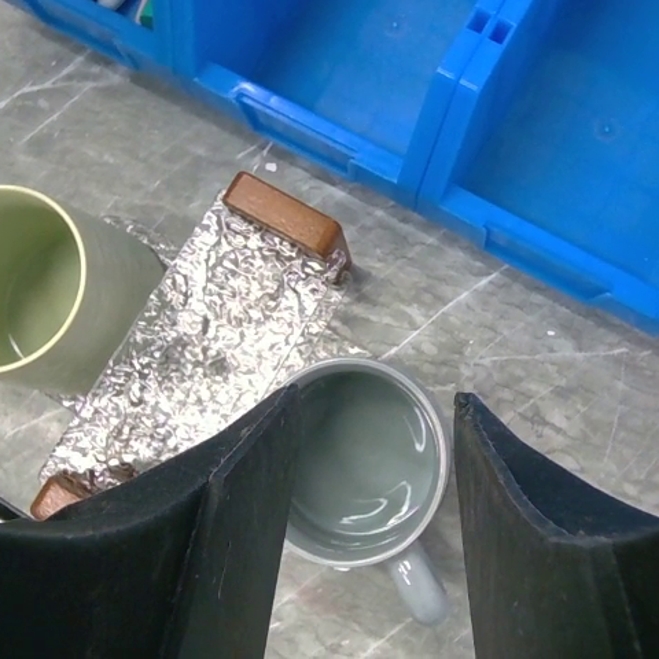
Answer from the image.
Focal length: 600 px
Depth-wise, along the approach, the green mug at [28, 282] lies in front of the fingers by 16.3 centimetres.
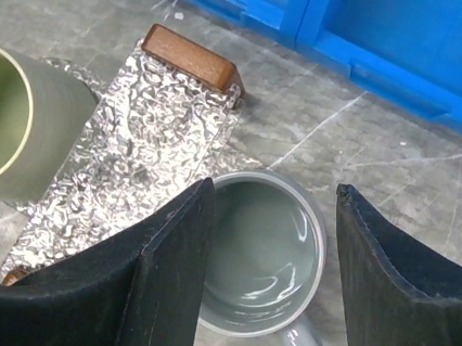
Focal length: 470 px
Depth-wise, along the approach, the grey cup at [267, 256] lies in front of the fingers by 7.1 centimetres.
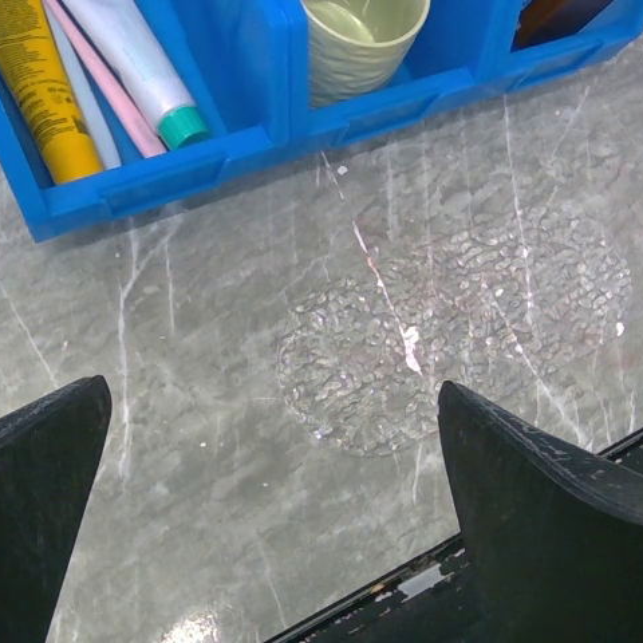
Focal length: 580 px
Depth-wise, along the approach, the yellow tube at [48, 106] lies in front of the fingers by 22.3 centimetres.
